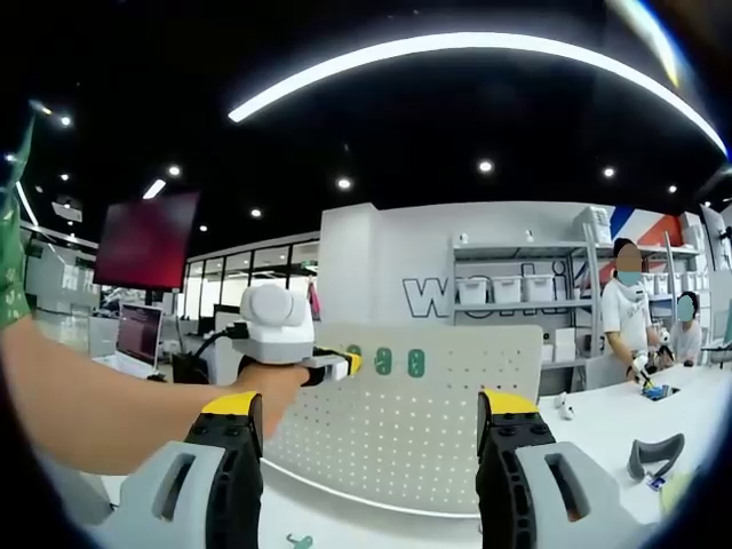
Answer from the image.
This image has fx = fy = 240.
### What is the distance between the point at (509, 232) and the point at (563, 308), measured point to point (metres)?
1.12 m or so.

### More than 2 m between the camera and the point at (509, 232)?
yes

### Is the point at (259, 102) or is the point at (412, 440) the farther one from the camera?
My answer is the point at (259, 102).

### Distance of the point at (391, 295) relative to the point at (259, 102) (metres)?
Around 2.45 m, point to point.

### The point at (563, 308) or the point at (172, 197): which one is farther away from the camera?
Looks like the point at (563, 308).

### Please report the distance between the lens and the point at (395, 361). (Unit: metres)
0.36 m.

### Camera-to-point at (391, 295) range (metres)?
About 2.92 m.

